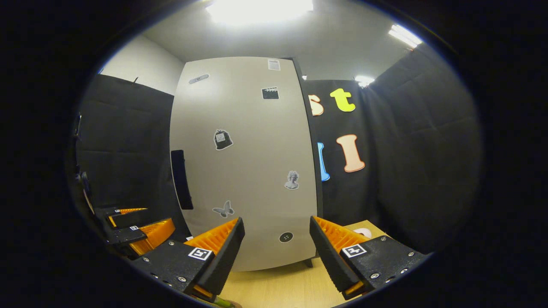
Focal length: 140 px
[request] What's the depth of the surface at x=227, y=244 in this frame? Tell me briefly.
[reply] Its depth is about 8.7 centimetres.
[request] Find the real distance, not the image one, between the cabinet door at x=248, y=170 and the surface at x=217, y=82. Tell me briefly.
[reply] That's roughly 24.7 centimetres.
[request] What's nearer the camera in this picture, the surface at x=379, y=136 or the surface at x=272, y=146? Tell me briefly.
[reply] Should be the surface at x=272, y=146.
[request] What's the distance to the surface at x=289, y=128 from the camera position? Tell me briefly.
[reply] That's 31.5 centimetres.
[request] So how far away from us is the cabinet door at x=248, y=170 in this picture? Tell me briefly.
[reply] About 28.0 centimetres from the camera.
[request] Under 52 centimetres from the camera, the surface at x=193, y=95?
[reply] yes
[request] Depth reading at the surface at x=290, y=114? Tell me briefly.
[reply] The depth is 31.8 centimetres.
